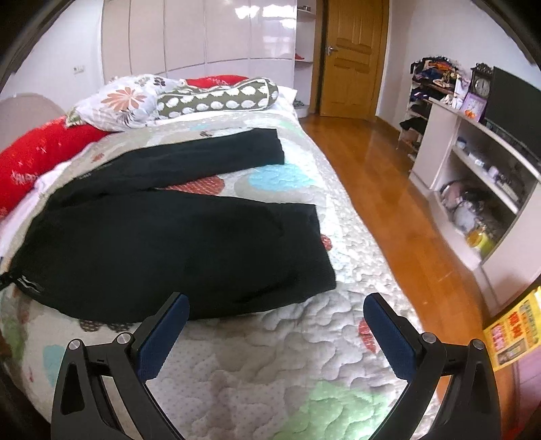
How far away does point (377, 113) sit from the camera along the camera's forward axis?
2.416 metres

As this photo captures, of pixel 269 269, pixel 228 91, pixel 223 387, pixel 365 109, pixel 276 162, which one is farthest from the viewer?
pixel 365 109

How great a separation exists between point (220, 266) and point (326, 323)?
0.099 meters

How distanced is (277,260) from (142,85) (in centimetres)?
93.3

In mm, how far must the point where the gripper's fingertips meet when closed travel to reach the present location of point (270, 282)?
31

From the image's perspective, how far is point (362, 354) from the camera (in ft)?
0.429

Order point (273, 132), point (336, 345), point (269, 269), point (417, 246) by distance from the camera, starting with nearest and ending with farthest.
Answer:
point (336, 345) → point (269, 269) → point (273, 132) → point (417, 246)

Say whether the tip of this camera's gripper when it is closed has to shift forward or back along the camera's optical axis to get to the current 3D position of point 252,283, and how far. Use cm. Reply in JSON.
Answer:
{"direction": "forward", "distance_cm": 2.9}

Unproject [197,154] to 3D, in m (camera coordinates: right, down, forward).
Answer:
(-0.122, -0.123, 0.294)

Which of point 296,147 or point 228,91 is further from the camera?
point 228,91

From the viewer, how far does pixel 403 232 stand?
0.972 metres

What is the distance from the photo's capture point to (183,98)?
53.2 centimetres

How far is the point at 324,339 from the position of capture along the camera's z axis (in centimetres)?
14.2

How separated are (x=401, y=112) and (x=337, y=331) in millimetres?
2744

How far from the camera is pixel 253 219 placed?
20.2 centimetres

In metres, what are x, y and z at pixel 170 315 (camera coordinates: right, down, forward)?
(-0.049, 0.038, 0.082)

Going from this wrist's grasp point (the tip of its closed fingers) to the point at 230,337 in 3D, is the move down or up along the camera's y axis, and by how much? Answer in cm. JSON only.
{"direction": "down", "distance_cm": 4.2}

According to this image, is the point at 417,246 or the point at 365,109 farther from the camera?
the point at 365,109

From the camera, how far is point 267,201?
0.823ft

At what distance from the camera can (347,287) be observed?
0.182 meters

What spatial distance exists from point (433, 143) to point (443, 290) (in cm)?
94.0

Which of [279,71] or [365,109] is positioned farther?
[365,109]

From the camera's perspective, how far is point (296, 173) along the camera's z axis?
0.298 m

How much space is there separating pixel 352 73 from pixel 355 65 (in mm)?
134

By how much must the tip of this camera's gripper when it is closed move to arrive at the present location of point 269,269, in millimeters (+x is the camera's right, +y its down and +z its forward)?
(-6, -7, 37)

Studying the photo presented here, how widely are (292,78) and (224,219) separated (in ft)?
6.987

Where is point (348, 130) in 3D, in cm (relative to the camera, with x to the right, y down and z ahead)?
(81.4, -116.0, 205.1)
